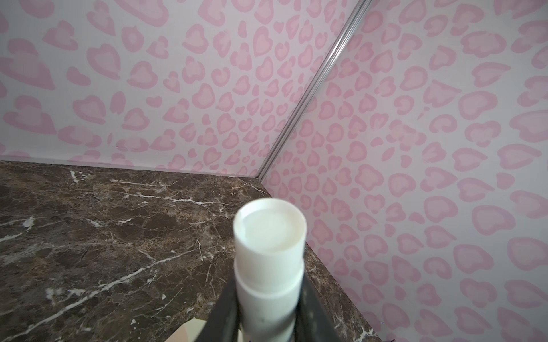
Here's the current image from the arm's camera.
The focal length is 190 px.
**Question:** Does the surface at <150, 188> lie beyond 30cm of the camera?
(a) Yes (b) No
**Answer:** (a) Yes

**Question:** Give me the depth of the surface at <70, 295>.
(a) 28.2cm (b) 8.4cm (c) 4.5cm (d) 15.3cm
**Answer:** (a) 28.2cm

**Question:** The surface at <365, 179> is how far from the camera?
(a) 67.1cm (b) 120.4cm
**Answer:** (a) 67.1cm

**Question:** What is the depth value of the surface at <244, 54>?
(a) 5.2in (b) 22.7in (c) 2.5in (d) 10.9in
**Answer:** (b) 22.7in

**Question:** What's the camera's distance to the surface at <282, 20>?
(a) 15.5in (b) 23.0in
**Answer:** (b) 23.0in

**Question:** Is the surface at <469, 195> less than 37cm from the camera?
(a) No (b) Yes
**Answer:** (a) No

